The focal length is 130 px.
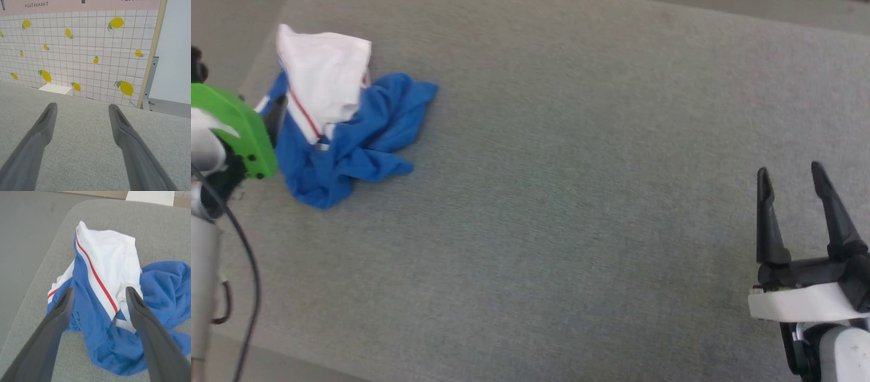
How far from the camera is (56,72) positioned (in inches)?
36.61

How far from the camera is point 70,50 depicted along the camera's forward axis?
0.828 meters

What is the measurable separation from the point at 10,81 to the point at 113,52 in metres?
0.945

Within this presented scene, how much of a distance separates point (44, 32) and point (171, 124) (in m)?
0.859

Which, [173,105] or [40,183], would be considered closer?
[40,183]

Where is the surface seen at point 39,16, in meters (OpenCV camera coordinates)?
(-0.352, -0.505, 0.779)

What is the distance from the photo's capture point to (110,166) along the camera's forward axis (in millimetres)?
187

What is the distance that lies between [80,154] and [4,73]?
1.242m

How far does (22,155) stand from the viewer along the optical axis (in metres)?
0.060

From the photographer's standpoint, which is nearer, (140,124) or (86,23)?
(140,124)

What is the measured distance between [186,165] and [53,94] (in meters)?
0.330

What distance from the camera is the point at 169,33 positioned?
0.799 meters

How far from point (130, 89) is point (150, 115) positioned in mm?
524

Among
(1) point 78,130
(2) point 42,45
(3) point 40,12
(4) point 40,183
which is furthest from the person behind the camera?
(2) point 42,45

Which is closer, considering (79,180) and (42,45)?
(79,180)

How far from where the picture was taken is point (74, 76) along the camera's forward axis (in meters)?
0.905

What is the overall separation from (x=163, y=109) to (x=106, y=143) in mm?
919

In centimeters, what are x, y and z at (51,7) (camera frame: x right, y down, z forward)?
(-25.8, -52.2, 73.9)

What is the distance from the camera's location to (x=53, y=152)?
0.196 meters

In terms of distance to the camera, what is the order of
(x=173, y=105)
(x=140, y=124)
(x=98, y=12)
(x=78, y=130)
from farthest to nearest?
1. (x=173, y=105)
2. (x=98, y=12)
3. (x=140, y=124)
4. (x=78, y=130)

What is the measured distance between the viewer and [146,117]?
0.313 m

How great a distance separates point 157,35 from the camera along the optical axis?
2.223ft

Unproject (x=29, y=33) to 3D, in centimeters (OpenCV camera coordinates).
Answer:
(-45.5, -43.3, 84.8)
